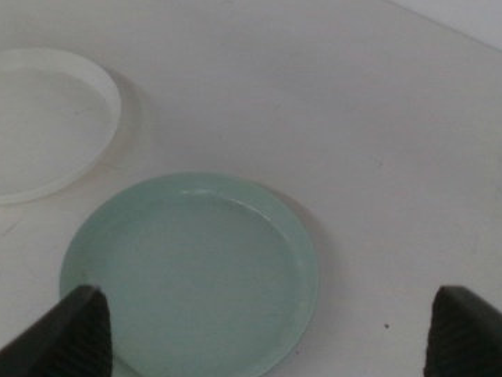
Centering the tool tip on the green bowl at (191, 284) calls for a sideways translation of 4.1 centimeters to the left.
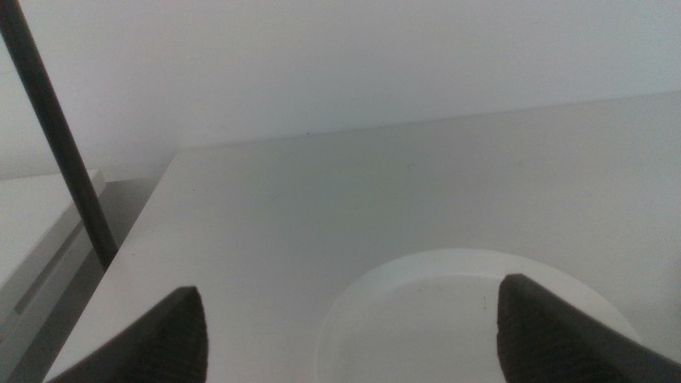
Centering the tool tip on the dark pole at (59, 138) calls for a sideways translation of 23.6 centimeters to the left.
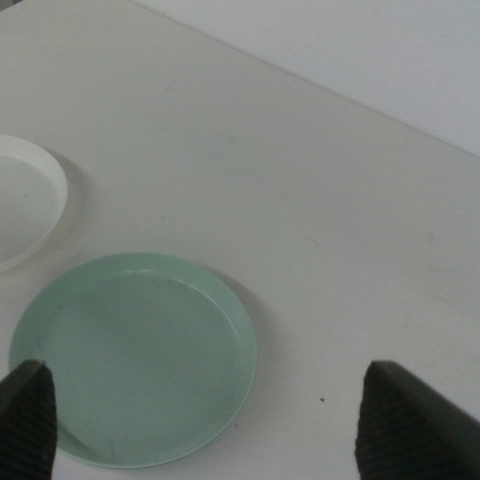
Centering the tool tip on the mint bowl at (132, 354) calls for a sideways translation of 4.1 centimeters to the left.
